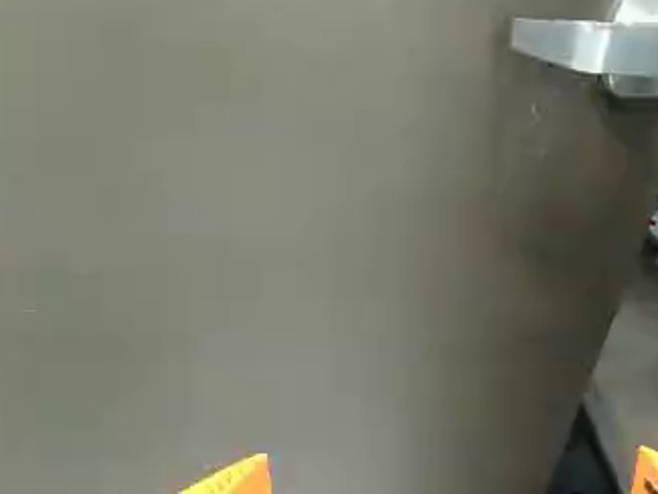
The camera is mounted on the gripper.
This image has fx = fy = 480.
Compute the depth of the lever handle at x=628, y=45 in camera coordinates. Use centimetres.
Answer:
Roughly 25.8 centimetres from the viewpoint.
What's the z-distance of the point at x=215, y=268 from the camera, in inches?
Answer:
Roughly 12.5 inches from the viewpoint.
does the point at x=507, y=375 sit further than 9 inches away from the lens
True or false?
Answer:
True
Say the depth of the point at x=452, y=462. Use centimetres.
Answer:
Its depth is about 48.9 centimetres.
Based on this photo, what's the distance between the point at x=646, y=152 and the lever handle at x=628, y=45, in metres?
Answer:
They're about 0.156 metres apart.
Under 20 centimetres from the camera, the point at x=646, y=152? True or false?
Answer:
False
